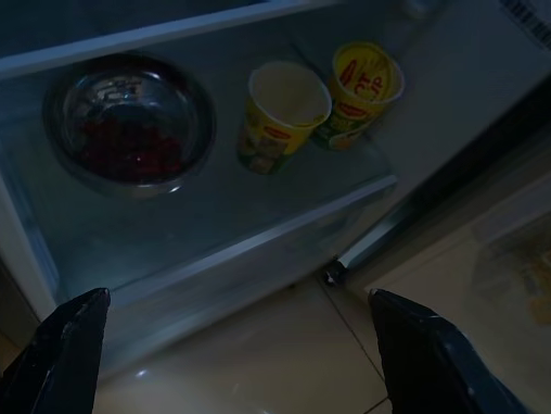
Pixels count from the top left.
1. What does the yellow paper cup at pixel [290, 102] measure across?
Looks like 0.076 m.
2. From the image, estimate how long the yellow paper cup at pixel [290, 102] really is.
Around 0.116 m, longest side.
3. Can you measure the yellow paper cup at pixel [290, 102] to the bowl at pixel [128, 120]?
0.180 m or so.
